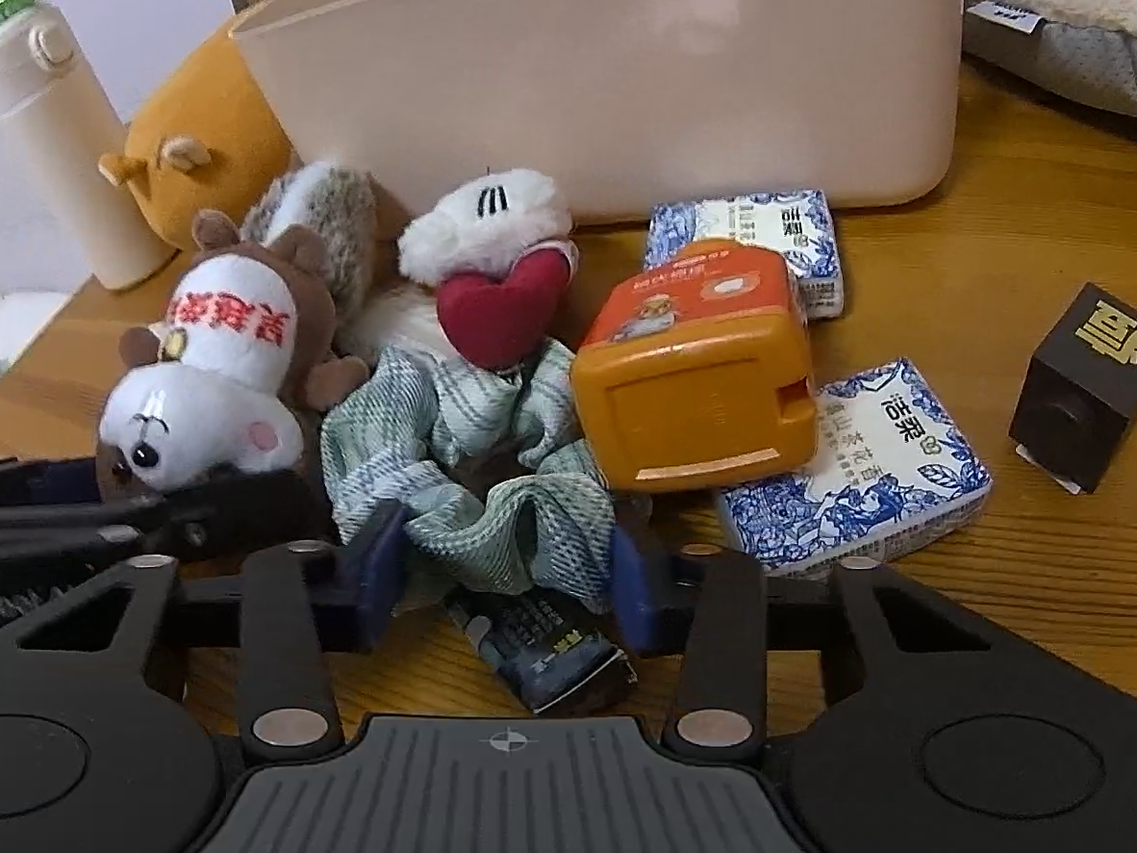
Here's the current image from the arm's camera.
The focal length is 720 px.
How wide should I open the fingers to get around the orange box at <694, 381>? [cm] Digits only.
5.2

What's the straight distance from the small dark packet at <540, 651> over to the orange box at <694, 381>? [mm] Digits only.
65

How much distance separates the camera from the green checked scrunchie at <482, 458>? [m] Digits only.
0.174

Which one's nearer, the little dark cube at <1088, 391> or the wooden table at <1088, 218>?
little dark cube

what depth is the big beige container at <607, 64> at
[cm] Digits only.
21.6

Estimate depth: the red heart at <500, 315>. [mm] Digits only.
172

